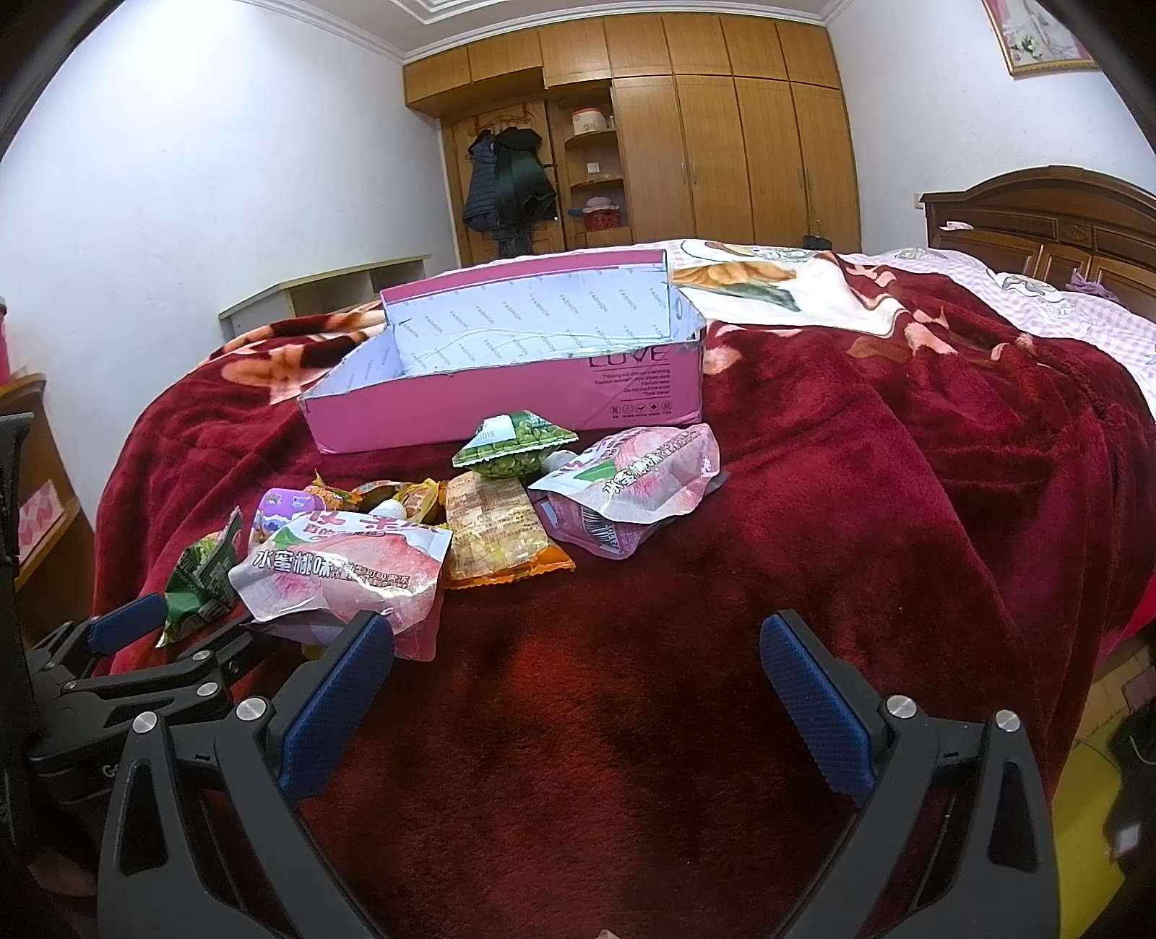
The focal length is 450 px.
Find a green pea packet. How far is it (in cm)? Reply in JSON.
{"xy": [514, 445], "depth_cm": 20.5}
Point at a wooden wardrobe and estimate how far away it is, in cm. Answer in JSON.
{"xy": [723, 131], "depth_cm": 204.8}
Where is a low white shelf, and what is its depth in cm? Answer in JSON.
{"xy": [326, 290], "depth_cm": 147.4}
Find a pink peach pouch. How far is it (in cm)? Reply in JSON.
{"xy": [347, 571], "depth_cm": 11.9}
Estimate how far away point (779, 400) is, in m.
0.249
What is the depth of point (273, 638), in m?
0.130
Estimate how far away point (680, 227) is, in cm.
246.4
